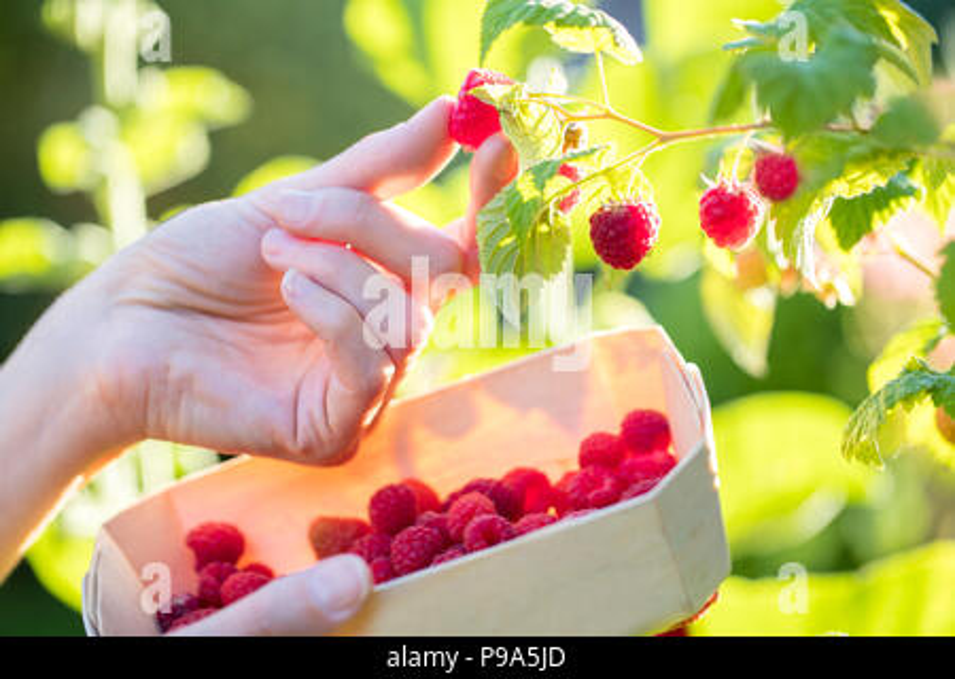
Could you estimate how far the spot at pixel x=281, y=251 is from the camera?

501 mm.

How far is the spot at pixel x=737, y=467 from where the picture was taken?

578 mm.

Range to the raspberry near x=476, y=111?

463 mm.

Depth to the spot at pixel x=115, y=153, please.

693 mm.

For this image, determine the depth of the spot at pixel x=85, y=7.

670 mm.

